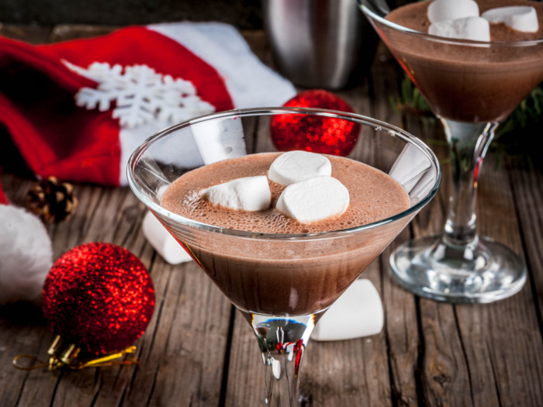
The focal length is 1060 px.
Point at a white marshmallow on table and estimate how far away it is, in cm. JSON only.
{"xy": [352, 315], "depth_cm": 43.0}
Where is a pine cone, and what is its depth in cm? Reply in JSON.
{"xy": [53, 200], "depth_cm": 50.7}
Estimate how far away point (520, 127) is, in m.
0.57
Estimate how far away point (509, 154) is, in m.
0.58
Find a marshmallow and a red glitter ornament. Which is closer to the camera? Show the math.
Marshmallow: at (313, 199), depth ≈ 33.8 cm
Red glitter ornament: at (98, 298), depth ≈ 40.8 cm
Compare the depths: 33.8 < 40.8
Closer to the camera: marshmallow
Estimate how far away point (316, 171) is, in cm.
35.4
